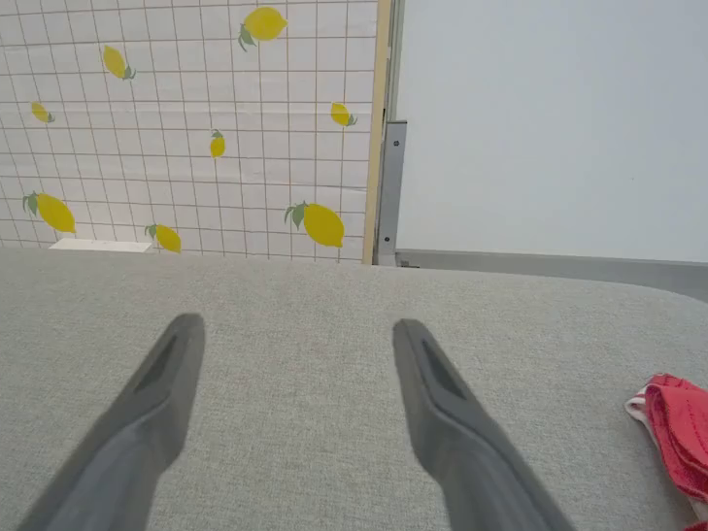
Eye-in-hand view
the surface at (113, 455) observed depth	7 centimeters
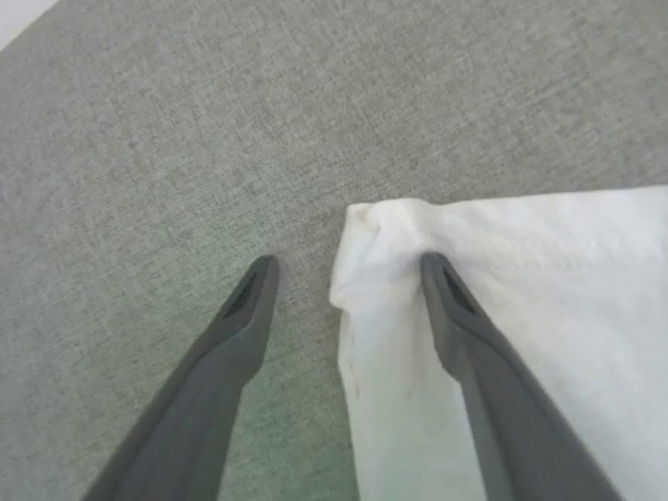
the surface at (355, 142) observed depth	11 centimeters
